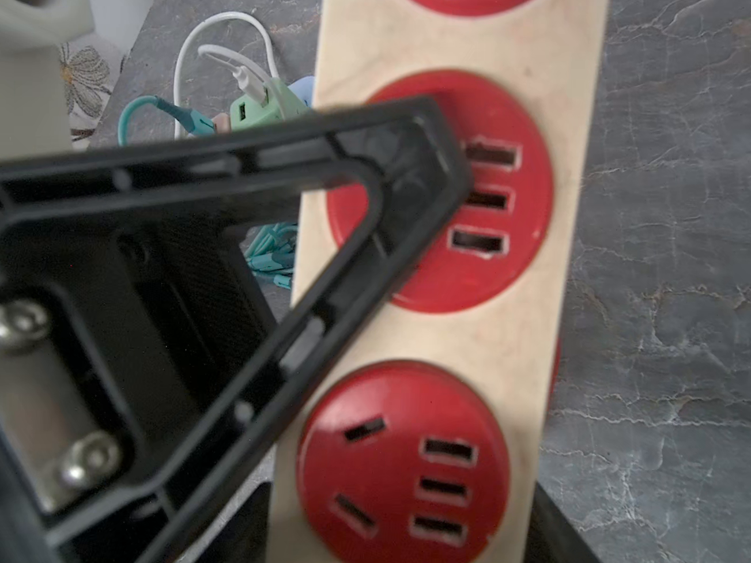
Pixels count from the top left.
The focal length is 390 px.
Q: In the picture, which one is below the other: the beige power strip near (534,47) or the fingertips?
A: The fingertips.
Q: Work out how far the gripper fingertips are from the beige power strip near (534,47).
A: 0.095 m.
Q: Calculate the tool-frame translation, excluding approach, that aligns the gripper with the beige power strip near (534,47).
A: 0.022 m right / 0.092 m up.
